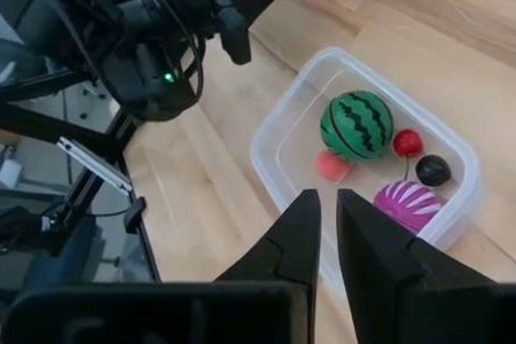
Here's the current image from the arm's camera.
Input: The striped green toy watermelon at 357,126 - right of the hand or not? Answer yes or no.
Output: Yes.
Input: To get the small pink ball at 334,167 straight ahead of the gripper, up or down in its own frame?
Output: Down.
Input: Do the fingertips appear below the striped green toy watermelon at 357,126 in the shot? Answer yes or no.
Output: Yes.
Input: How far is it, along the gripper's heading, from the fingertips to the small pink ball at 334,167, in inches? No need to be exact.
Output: 8 inches.
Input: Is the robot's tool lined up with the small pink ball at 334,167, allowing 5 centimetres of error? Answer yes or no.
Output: No.
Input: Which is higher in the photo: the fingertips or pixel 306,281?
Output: The fingertips.
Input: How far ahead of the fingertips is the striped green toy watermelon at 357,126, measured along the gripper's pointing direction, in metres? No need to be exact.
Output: 0.18 metres.
